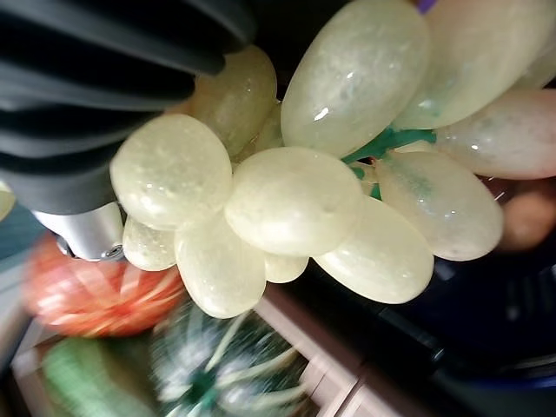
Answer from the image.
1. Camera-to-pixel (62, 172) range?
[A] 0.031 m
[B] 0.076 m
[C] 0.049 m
B
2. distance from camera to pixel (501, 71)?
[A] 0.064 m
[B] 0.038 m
A
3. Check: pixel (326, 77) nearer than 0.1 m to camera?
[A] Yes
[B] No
A
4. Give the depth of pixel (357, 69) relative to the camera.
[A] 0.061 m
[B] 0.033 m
A
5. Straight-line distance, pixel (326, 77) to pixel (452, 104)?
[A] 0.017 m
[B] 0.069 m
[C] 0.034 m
C
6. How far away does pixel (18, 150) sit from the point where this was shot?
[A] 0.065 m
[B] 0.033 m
A
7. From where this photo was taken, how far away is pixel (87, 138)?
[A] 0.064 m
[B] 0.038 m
A
